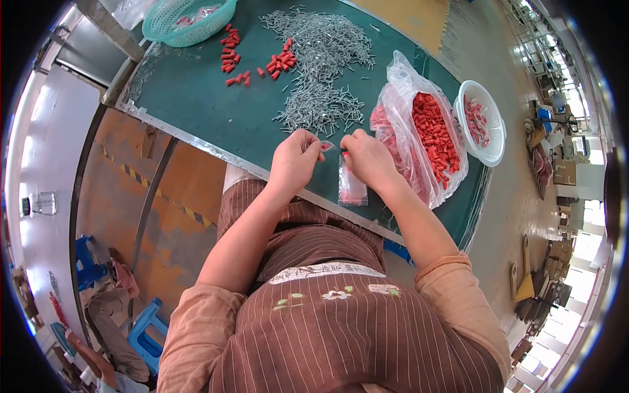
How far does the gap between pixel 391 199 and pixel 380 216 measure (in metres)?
0.14

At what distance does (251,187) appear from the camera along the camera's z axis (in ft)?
1.38

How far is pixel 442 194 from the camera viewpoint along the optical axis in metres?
0.43

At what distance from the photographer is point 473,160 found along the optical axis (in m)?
0.50

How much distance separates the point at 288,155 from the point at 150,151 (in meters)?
1.05

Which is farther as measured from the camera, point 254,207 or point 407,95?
point 407,95

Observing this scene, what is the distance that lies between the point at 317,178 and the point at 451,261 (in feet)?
1.01

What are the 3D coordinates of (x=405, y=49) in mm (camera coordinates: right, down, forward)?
(276, -447, 428)

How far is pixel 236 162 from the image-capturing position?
1.293 feet

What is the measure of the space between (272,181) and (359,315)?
21.3cm

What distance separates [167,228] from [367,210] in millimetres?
1223

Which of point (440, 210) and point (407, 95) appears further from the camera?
point (440, 210)

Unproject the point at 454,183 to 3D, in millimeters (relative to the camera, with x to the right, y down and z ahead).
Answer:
(361, -43, 424)

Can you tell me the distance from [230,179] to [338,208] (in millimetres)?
257

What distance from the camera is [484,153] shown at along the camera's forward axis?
1.612 ft

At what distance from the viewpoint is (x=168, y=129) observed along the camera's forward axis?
0.36 metres

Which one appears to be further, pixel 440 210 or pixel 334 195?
pixel 440 210

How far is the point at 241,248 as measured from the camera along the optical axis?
0.28 metres

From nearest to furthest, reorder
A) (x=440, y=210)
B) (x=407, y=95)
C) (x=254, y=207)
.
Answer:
1. (x=254, y=207)
2. (x=407, y=95)
3. (x=440, y=210)

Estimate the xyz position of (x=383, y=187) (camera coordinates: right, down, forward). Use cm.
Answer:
(11.8, -2.0, 32.3)

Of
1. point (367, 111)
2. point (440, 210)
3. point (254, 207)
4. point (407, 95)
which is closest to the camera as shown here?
point (254, 207)

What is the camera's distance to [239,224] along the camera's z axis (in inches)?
11.20

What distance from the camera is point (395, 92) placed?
0.35m
